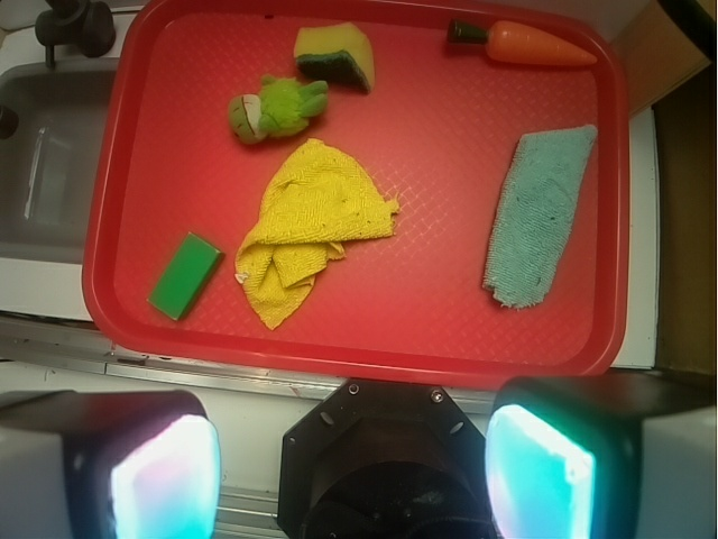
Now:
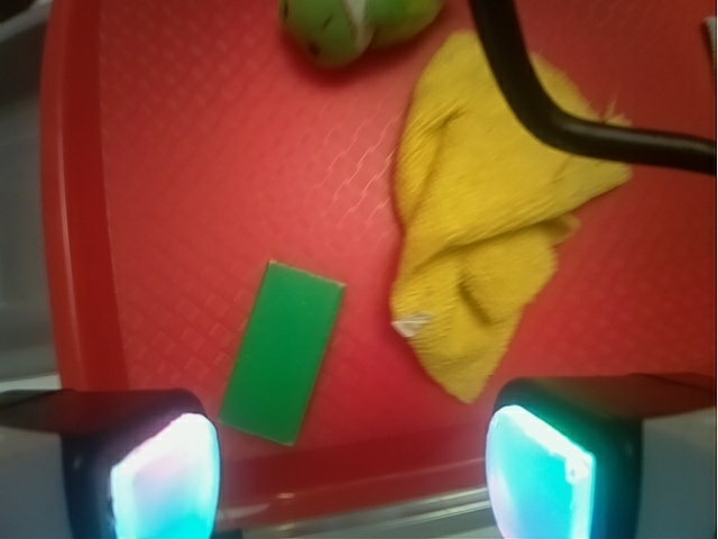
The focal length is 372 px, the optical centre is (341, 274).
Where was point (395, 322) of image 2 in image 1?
[235, 275]
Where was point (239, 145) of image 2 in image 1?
[195, 172]
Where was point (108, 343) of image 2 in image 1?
[109, 253]
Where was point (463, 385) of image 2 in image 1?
[269, 318]
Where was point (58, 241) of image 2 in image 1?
[98, 199]
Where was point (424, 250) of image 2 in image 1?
[247, 242]
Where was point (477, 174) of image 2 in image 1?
[285, 213]
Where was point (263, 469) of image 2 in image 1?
[162, 331]
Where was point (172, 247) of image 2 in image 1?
[151, 215]
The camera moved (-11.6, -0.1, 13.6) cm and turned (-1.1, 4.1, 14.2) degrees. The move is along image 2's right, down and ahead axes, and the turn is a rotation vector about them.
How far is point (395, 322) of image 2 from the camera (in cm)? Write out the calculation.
In image 1: (235, 275)
Lens distortion: small
With the camera's turn undone = (235, 275) rotated by (1.1, -4.1, -14.2) degrees = (209, 298)
Disparity in x = 209 - 395 = -186 px
Pixels from centre = 209 - 341 = -132 px
Depth = (focal length × move right - pixels from centre × move ahead) / disparity = (372 × (-11.6) - (-132) × 13.6) / (-186) = (-4315.2 - (-1795.2)) / (-186) = -2520 / (-186) = 13.5 cm
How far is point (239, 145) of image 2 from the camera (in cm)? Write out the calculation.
In image 1: (195, 172)
Lens distortion: small
With the camera's turn undone = (195, 172) rotated by (1.1, -4.1, -14.2) degrees = (140, 205)
Disparity in x = 140 - 239 = -99 px
Pixels from centre = 140 - 341 = -201 px
Depth = (focal length × move right - pixels from centre × move ahead) / disparity = (372 × (-11.6) - (-201) × 13.6) / (-99) = (-4315.2 - (-2733.6)) / (-99) = -1581.6 / (-99) = 16.0 cm
